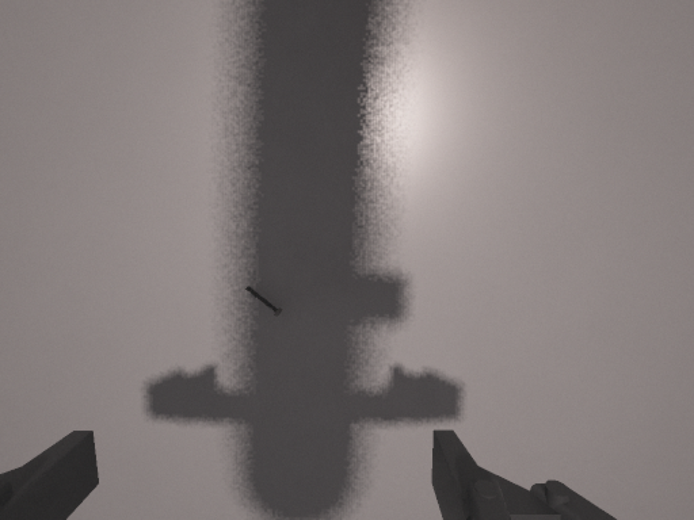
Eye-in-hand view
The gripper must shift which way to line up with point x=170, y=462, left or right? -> Left
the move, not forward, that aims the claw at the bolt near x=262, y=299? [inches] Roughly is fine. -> Left by 1 inch and up by 1 inch
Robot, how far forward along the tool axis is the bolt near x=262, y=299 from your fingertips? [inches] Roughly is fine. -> 4 inches
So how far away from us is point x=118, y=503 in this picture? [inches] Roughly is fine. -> 9 inches
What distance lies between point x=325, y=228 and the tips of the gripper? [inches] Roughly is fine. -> 5 inches
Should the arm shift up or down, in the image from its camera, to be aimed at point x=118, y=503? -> Down
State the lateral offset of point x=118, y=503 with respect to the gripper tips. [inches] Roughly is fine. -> Left by 5 inches
